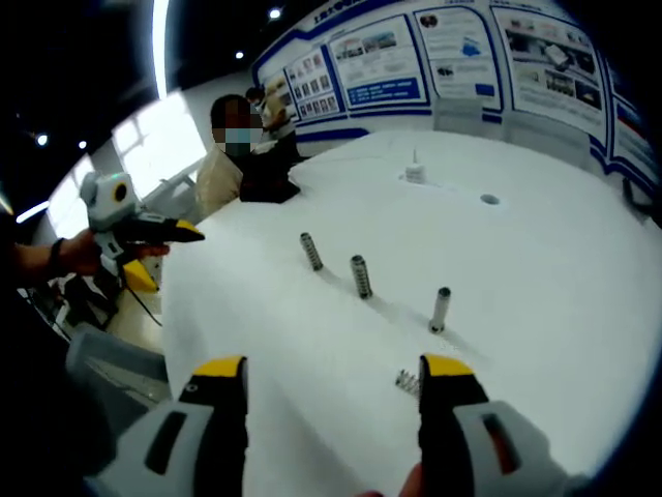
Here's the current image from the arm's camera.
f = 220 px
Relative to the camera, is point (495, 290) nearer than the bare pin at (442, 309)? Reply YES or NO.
NO
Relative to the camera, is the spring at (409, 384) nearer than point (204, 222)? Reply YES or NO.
YES
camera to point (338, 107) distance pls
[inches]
around 95.5 in
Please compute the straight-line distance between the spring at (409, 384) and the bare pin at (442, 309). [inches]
around 2.8 in
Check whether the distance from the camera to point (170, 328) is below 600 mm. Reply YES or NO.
YES
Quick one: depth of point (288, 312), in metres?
around 0.259 m
